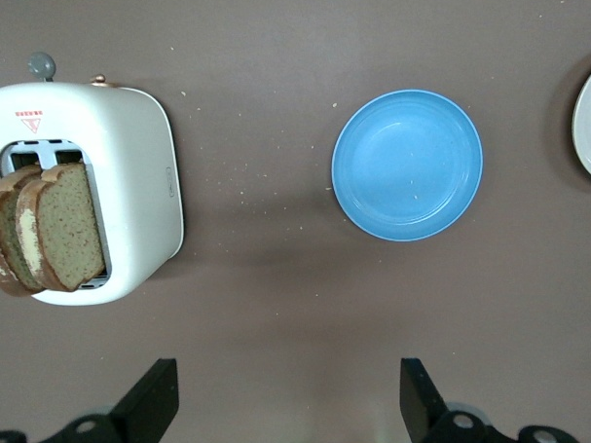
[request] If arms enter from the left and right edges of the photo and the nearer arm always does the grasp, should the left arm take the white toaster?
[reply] Yes
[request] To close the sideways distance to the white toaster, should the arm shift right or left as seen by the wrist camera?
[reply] Left
